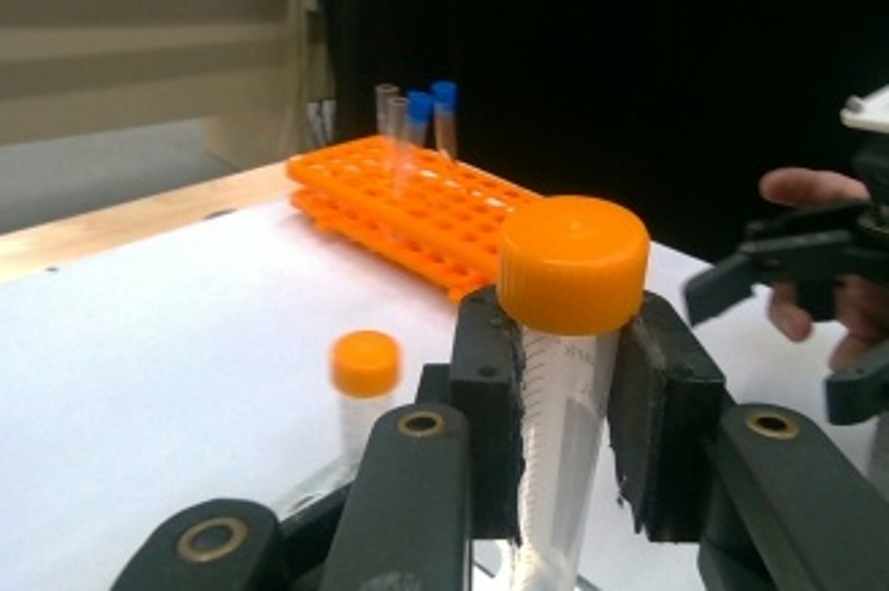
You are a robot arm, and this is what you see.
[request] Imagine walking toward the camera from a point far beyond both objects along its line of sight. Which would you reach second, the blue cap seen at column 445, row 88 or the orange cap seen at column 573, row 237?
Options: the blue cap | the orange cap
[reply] the orange cap
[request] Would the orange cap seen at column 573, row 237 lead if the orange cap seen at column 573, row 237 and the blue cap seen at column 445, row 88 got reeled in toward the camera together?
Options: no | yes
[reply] yes
